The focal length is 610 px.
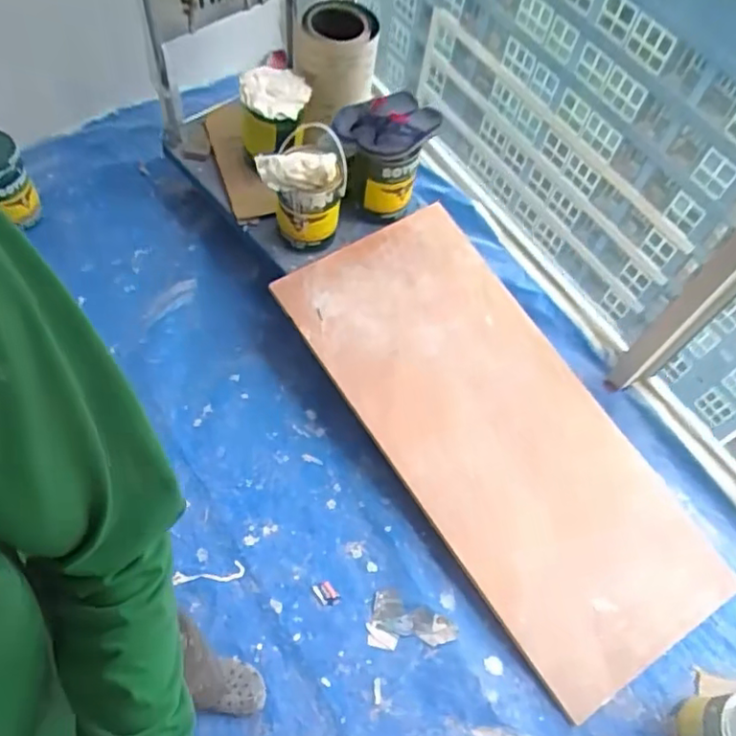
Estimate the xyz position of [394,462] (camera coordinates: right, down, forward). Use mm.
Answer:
(64, 238, 1518)

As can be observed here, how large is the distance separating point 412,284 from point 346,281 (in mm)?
173

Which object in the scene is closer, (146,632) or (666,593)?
(146,632)

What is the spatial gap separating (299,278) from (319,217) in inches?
6.57

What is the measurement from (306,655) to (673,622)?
0.852 meters

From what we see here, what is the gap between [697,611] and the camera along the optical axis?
142.2cm

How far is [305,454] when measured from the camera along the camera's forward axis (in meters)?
1.566

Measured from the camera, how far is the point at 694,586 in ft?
4.733

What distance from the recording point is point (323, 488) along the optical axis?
4.983ft

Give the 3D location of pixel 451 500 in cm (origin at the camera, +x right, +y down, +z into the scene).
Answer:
(20.2, 32.4, 147.1)

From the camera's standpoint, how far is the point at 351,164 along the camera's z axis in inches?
67.74

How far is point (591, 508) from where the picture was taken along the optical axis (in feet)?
4.815

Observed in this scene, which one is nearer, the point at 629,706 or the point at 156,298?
the point at 629,706

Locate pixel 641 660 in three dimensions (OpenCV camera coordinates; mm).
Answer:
(615, 659, 1342)

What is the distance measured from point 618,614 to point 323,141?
1360mm

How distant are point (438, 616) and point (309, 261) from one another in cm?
99.4

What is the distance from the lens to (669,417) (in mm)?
1709

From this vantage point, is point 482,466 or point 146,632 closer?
point 146,632

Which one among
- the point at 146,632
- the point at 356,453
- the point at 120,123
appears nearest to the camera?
the point at 146,632

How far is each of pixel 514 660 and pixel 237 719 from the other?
0.635m

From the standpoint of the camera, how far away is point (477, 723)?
1.255 metres

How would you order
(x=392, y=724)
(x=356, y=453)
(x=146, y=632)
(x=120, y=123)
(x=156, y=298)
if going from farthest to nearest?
(x=120, y=123)
(x=156, y=298)
(x=356, y=453)
(x=392, y=724)
(x=146, y=632)

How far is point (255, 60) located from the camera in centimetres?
213.0
